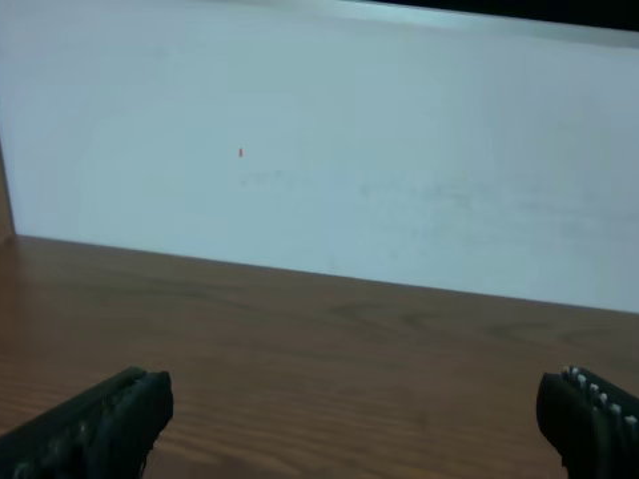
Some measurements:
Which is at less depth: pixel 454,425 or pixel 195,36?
pixel 454,425

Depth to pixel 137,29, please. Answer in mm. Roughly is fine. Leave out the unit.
580

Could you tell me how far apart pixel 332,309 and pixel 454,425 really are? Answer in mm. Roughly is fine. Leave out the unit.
223

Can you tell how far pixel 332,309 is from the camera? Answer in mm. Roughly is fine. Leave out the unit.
558

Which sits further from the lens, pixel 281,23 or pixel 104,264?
pixel 104,264

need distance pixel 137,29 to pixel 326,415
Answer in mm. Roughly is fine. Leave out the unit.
529

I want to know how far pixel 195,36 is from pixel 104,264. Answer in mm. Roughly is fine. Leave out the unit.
334

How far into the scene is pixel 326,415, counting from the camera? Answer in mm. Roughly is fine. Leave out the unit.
380

